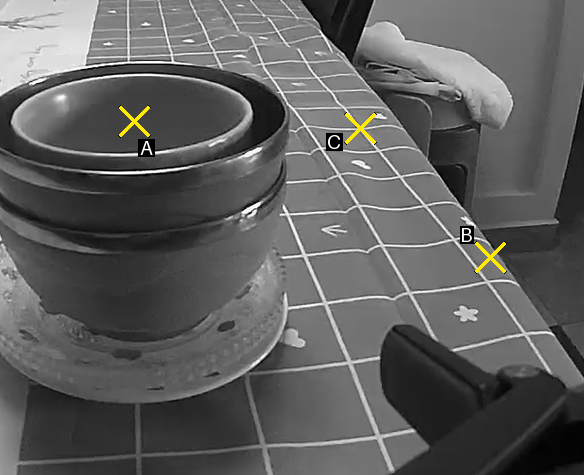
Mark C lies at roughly 22.6 inches from the camera.
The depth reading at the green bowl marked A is 11.6 inches.
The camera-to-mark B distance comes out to 15.6 inches.
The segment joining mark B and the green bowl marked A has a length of 9.1 inches.
